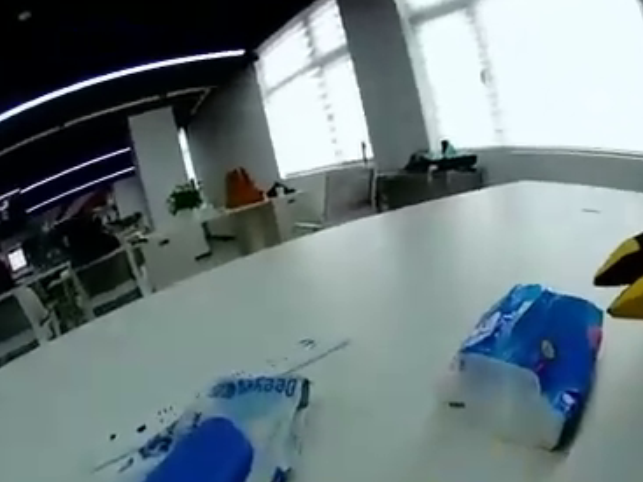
Input: Tell me the distance from the camera to the point at (146, 319).
[A] 0.26 m
[B] 0.64 m
[C] 1.02 m
[D] 0.40 m
Output: [B] 0.64 m
Input: Tell me the distance from the camera to the point at (72, 276).
[A] 2.12 m
[B] 1.07 m
Output: [A] 2.12 m
Input: Tell me the distance from the camera to the point at (414, 167).
[A] 1.56 m
[B] 2.47 m
Output: [B] 2.47 m
Input: Tell me the distance from the camera to the point at (228, 153).
[A] 12.21 m
[B] 18.17 m
[C] 8.20 m
[D] 5.50 m
Output: [D] 5.50 m
